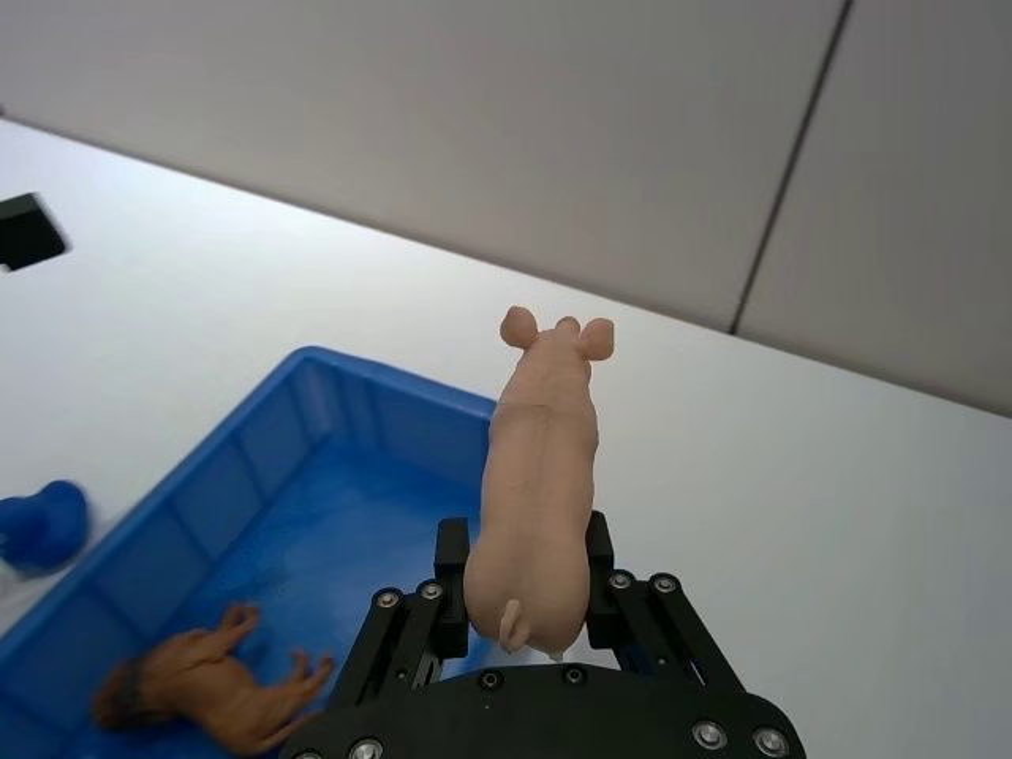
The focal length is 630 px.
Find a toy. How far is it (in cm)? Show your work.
Pixel: (525, 576)
Edge pixels: (484, 476), (591, 487)
Span in the image = √((591 − 484)² + (487 − 476)²) = 108 px
Real span ≈ 2.7 cm
Distance from the camera = focal length × real span / span in the image = 630 × 2.7 / 108 = 15.8 cm
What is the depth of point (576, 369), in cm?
17.5
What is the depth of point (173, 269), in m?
0.55
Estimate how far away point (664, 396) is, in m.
0.45
